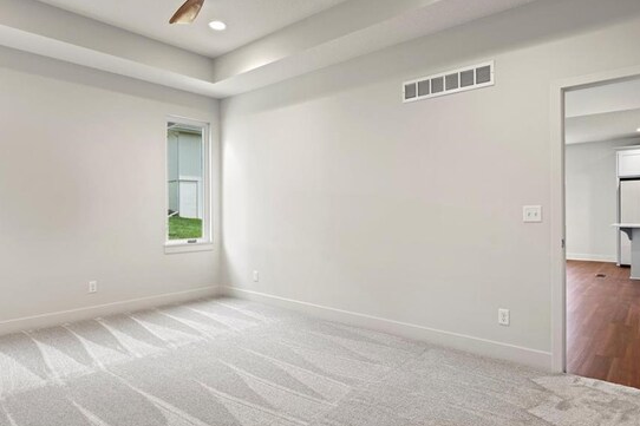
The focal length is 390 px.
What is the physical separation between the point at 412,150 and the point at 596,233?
7877 millimetres

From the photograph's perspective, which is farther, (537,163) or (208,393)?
(537,163)

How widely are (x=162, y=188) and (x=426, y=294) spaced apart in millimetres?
3418

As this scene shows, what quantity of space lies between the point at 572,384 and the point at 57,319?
461cm

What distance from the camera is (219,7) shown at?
351 centimetres

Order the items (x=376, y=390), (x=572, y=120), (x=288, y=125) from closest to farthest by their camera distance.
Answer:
1. (x=376, y=390)
2. (x=288, y=125)
3. (x=572, y=120)

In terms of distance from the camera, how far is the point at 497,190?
3.22 metres

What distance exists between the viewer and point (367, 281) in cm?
399

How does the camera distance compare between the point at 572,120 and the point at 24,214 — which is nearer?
the point at 24,214

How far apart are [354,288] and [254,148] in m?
2.26

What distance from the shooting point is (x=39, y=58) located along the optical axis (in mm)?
3802

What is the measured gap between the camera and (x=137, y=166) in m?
4.62

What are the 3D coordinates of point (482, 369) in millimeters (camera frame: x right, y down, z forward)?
(1208, 1174, 2970)

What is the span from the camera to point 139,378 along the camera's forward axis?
2.74m

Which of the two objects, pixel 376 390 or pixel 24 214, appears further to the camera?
pixel 24 214

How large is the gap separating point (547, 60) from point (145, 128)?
166 inches

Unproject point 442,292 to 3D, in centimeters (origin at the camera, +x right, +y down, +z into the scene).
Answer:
(108, 70, 352)

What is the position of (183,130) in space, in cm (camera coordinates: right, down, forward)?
(-189, -114, 529)

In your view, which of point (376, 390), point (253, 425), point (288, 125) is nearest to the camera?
point (253, 425)

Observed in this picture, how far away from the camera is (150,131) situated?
4744mm

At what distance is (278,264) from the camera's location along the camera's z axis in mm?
4798

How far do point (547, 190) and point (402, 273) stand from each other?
1.40 meters

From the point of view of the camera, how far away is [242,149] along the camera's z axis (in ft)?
17.1
